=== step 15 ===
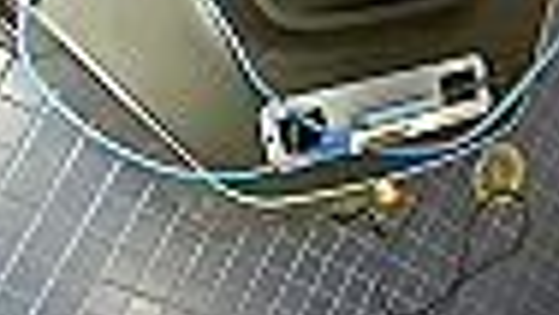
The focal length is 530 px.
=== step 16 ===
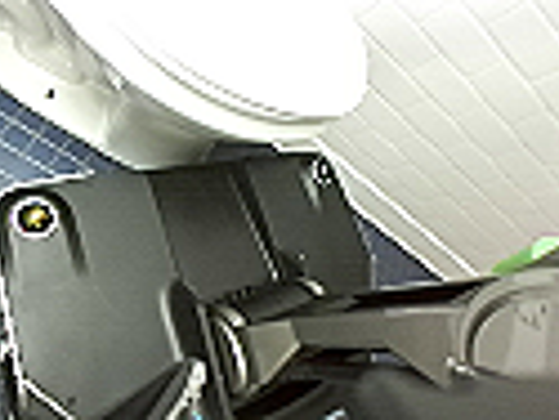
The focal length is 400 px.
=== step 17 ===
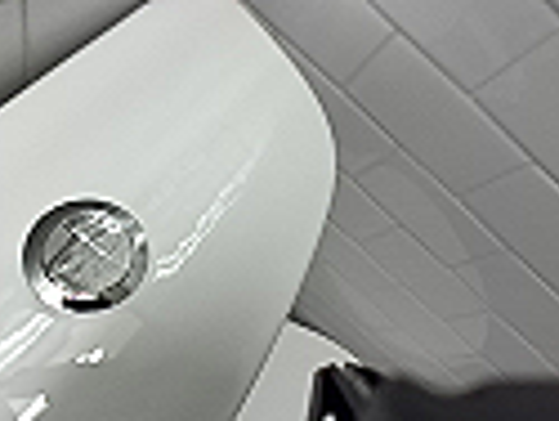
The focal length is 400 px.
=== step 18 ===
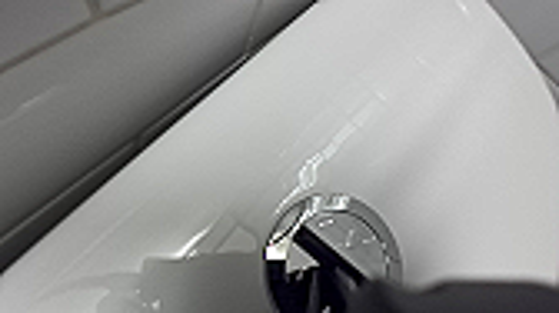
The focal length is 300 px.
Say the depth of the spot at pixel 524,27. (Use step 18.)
255mm.
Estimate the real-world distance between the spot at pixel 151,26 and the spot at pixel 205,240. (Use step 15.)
424mm.
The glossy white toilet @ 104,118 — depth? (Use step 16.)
869mm.
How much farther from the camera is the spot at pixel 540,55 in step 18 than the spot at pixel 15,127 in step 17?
40mm.
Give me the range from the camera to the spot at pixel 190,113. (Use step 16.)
545mm.
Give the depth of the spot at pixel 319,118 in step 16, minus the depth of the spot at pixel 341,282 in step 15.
-245mm.
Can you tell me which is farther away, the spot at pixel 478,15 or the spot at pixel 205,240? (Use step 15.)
The spot at pixel 205,240.
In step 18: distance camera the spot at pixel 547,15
241mm.
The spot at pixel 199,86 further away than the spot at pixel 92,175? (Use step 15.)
Nope.
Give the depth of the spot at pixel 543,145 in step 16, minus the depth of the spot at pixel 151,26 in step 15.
501mm.
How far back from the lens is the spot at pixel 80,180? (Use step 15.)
676mm.
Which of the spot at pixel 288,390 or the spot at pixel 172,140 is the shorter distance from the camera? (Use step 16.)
The spot at pixel 288,390.
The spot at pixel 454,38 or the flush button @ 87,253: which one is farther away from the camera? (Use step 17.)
The spot at pixel 454,38.
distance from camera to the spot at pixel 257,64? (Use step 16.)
528mm.
